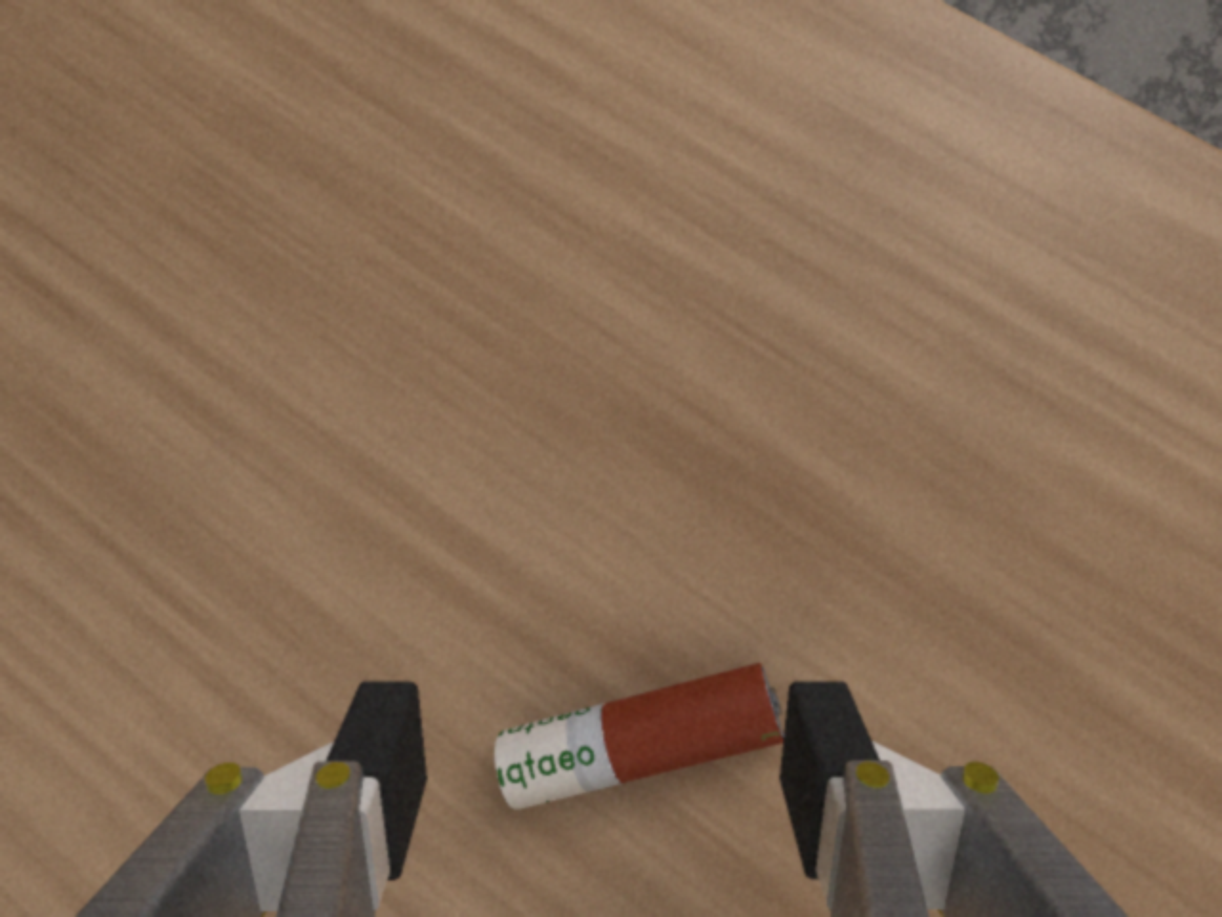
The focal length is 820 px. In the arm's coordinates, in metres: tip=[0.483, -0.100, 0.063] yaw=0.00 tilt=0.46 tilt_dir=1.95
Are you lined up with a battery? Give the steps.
Battery: at (638, 736)
Spot straight below the gripper: (650, 659)
Error right in the picture ~ -0.001 m
Error up in the picture ~ -0.013 m
Picture right, in the arm's axes = (cos(yaw), sin(yaw)) = (cos(0.00), sin(0.00)) = (1.000, 0.000)
Picture up, in the arm's axes = (-sin(yaw), cos(yaw)) = (0.000, 1.000)
Move = error right * picture right + error up * picture up = -0.001 * (1.000, 0.000) + (-0.013) * (0.000, 1.000) = (-0.001, -0.013) m
Goal = tip + move = (0.483, -0.100) + (-0.001, -0.013) = (0.482, -0.113) m
Length of the move = sqrt((-0.001)**2 + (-0.013)**2) = 0.013 m
Lined up (within 0.02 m)? 0.013 < 0.02, so yes
